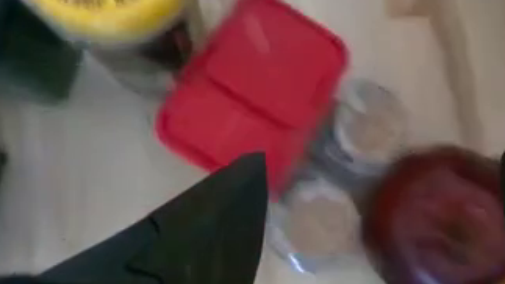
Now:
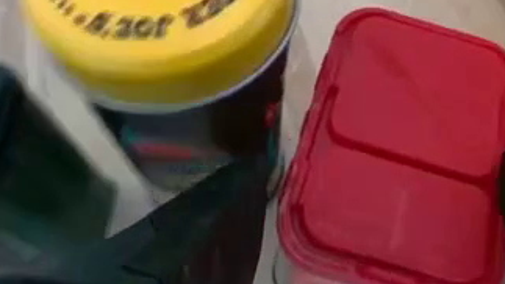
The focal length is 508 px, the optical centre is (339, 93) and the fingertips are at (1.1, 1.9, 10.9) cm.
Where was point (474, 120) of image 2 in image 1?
[299, 87]
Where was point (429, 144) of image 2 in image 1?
[264, 95]
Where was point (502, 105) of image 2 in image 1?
[322, 80]
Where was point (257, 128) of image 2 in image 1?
[171, 48]
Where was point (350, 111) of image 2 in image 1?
[221, 63]
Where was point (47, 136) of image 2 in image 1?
[31, 25]
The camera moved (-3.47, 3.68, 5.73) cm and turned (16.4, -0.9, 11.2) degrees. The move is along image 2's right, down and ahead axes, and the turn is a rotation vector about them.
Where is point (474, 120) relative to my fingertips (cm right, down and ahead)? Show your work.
In image 1: (299, 87)
Lens distortion: small
Without the rotation = (299, 87) rotated by (-16.4, 0.9, -11.2) degrees = (320, 243)
Disparity in x = 320 - 474 = -154 px
Pixels from centre = 320 - 339 = -19 px
Depth = (focal length * move right - pixels from centre * move ahead) / disparity = (508 * (-3.47) - (-19) * 5.73) / (-154) = (-1762.76 - (-108.87)) / (-154) = -1653.89 / (-154) = 10.7 cm
Right of the camera = (x - centre x) * depth / focal length = (474 - 339) * 10.7 / 508 = 2.8 cm
Down from the camera = (y - centre y) * depth / focal length = (120 - 93) * 10.7 / 508 = 0.6 cm
Offset = (right, down, depth) - fingertips = (2.8, 0.6, 10.7) - (1.1, 1.9, 10.9) = (1.7, -1.3, -0.2) cm
If I closed now, would that point be between the fingertips? maybe
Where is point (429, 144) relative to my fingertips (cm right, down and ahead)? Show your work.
In image 1: (264, 95)
Lens distortion: small
Without the rotation = (264, 95) rotated by (-16.4, 0.9, -11.2) degrees = (285, 258)
Disparity in x = 285 - 429 = -144 px
Pixels from centre = 285 - 339 = -54 px
Depth = (focal length * move right - pixels from centre * move ahead) / disparity = (508 * (-3.47) - (-54) * 5.73) / (-144) = (-1762.76 - (-309.42)) / (-144) = -1453.34 / (-144) = 10.1 cm
Right of the camera = (x - centre x) * depth / focal length = (429 - 339) * 10.1 / 508 = 1.8 cm
Down from the camera = (y - centre y) * depth / focal length = (144 - 93) * 10.1 / 508 = 1.0 cm
Offset = (right, down, depth) - fingertips = (1.8, 1.0, 10.1) - (1.1, 1.9, 10.9) = (0.7, -0.9, -0.8) cm
If I closed now, would that point be between the fingertips? maybe
